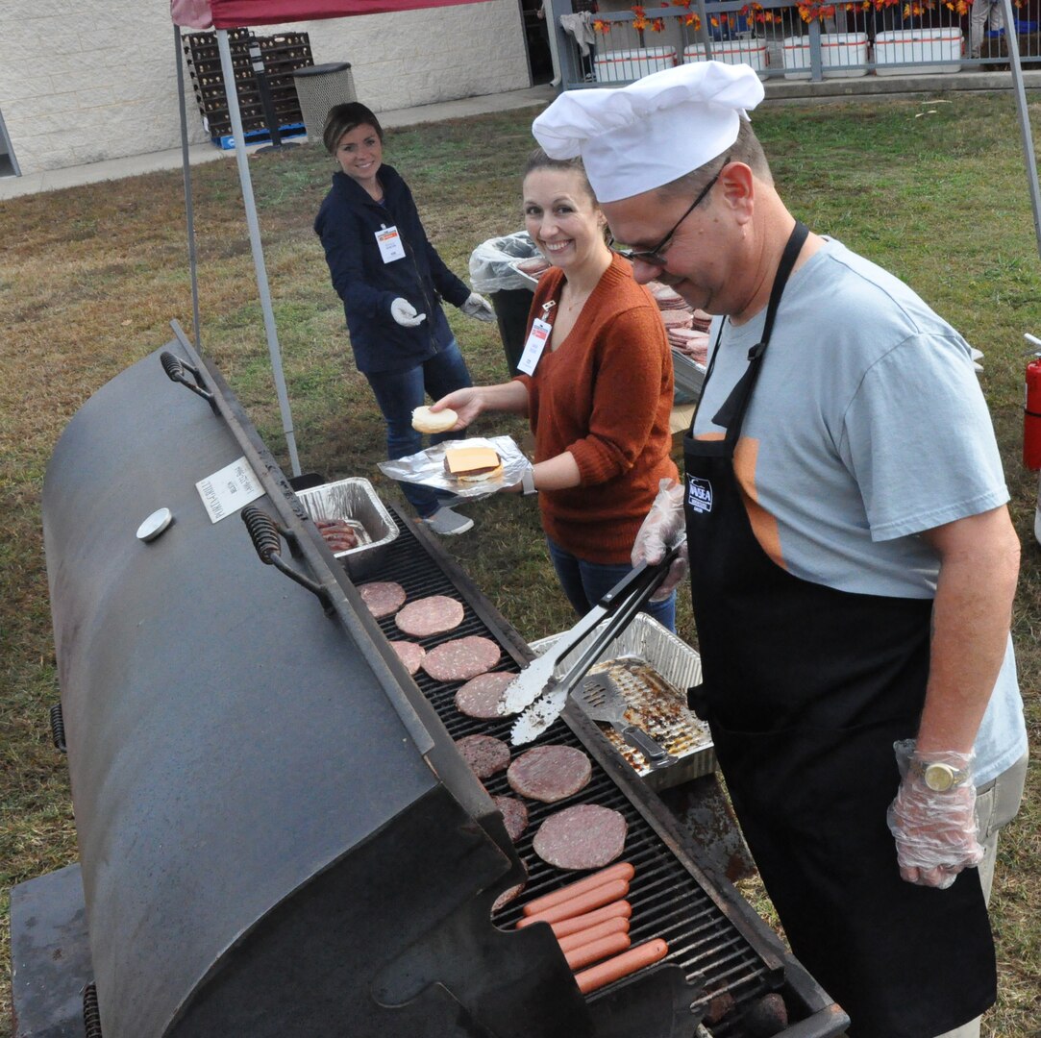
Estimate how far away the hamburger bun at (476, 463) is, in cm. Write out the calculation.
Edges: (444, 465), (501, 462)
True size ≈ 16.7 cm
Size in pixels = √((501 - 444)² + (465 - 462)²) = 57 px
Focal length ≈ 1010 px
Distance from the camera = focal length · true size / size in pixels = 1010 · 16.7 / 57 = 295.9 cm
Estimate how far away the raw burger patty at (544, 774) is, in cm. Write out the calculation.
Edges: (506, 774), (592, 774)
True size ≈ 19.5 cm
Size in pixels = 592 - 506 = 86 px
Distance from the camera = focal length · true size / size in pixels = 1010 · 19.5 / 86 = 229.0 cm
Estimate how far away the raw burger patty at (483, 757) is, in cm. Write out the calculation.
Edges: (470, 735), (492, 777)
True size ≈ 11.3 cm
Size in pixels = √((492 - 470)² + (777 - 735)²) = 47 px
Distance from the camera = focal length · true size / size in pixels = 1010 · 11.3 / 47 = 242.8 cm
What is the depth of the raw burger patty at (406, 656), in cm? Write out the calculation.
Edges: (394, 641), (416, 673)
True size ≈ 10.8 cm
Size in pixels = √((416 - 394)² + (673 - 641)²) = 39 px
Distance from the camera = focal length · true size / size in pixels = 1010 · 10.8 / 39 = 279.7 cm
